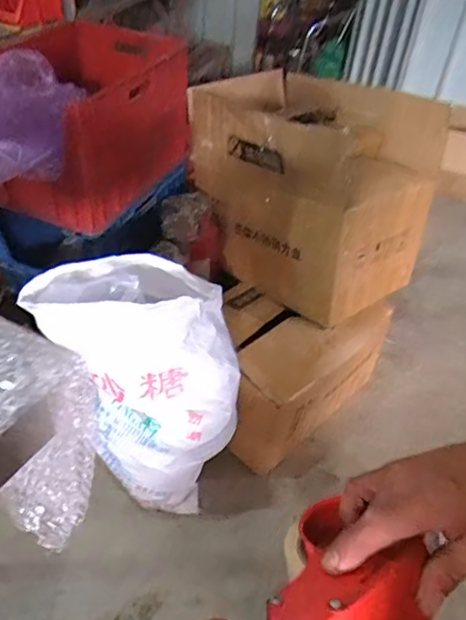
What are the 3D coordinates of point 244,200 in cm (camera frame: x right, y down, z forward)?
(3.4, -31.9, 156.1)

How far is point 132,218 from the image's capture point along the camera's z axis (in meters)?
1.45

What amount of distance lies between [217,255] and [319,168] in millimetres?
452

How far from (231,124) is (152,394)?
0.74 metres

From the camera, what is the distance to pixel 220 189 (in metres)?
1.62

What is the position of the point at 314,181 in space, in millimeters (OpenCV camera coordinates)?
(218, -343, 1445)

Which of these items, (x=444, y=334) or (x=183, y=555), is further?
(x=444, y=334)

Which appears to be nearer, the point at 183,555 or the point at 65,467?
the point at 65,467

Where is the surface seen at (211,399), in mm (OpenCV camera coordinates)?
(-51, 208, 1220)

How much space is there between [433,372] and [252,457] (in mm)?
836

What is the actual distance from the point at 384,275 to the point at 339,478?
64.7cm

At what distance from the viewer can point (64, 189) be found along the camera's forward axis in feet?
4.29

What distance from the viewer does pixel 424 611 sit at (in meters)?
0.32

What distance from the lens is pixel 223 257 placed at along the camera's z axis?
170.7 centimetres

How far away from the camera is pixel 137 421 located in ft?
4.16

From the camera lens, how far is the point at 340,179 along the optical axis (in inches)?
56.36

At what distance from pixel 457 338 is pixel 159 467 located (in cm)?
136.2

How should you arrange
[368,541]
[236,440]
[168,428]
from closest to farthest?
[368,541] < [168,428] < [236,440]

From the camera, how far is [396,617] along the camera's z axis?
1.034 ft

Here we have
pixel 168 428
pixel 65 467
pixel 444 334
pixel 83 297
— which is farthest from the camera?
pixel 444 334

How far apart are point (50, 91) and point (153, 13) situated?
38.64 inches

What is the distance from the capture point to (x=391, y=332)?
6.622ft

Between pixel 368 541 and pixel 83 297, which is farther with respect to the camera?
pixel 83 297
